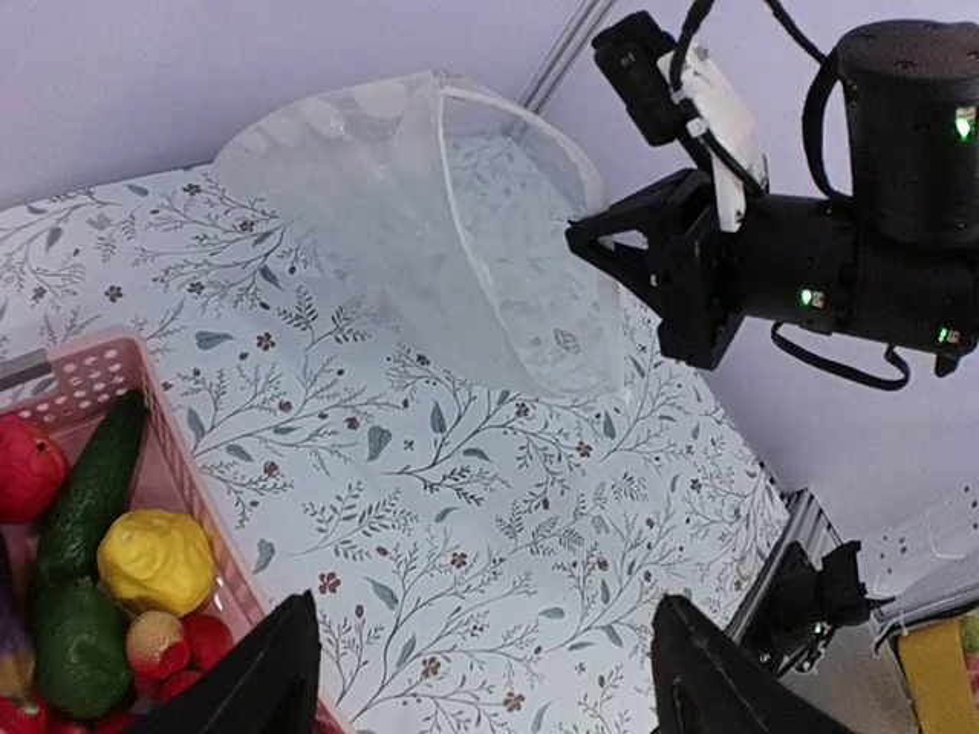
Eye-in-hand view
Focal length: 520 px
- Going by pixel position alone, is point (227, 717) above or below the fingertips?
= below
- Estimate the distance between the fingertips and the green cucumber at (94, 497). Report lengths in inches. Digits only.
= 11.3
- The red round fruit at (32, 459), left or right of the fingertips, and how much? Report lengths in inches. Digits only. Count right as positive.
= -10.5
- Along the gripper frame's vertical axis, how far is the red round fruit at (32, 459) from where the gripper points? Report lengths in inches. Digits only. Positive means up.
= -2.4
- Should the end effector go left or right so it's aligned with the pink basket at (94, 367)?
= left
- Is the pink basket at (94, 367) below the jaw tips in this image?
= no
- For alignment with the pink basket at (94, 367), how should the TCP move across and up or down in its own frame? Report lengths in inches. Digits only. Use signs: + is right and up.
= [-9.8, -1.3]
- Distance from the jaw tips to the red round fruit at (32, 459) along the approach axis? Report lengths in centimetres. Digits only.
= 11.3
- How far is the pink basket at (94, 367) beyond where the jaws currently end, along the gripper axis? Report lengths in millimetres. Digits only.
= 177
